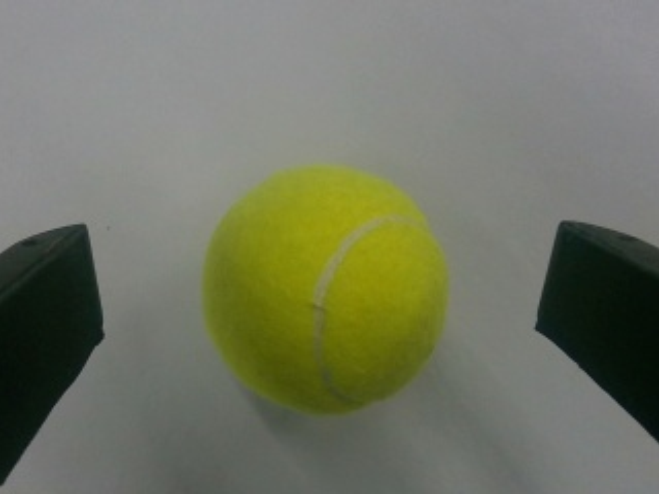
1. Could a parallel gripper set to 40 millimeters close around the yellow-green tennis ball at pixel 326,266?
no
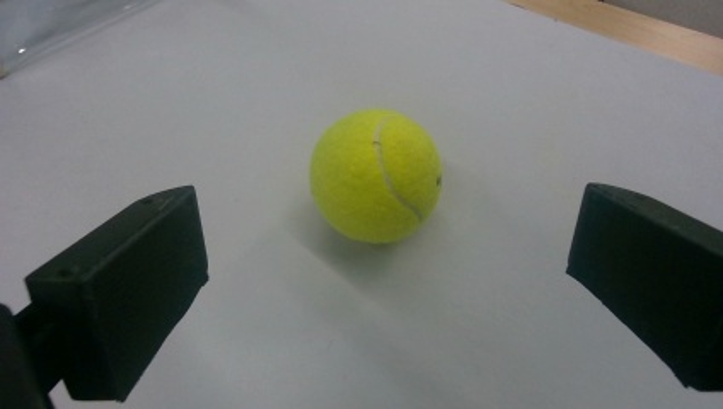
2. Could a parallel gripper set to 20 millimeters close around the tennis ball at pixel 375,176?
no
